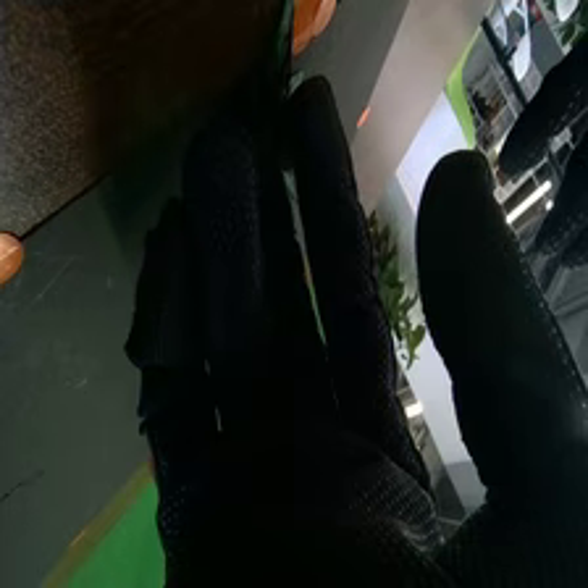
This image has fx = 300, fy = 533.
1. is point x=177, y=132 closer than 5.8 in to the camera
Yes
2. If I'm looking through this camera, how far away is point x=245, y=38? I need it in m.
0.106
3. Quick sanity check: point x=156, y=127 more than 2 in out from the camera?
Yes
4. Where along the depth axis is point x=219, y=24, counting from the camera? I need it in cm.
9.6
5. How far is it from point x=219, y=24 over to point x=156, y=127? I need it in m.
0.029
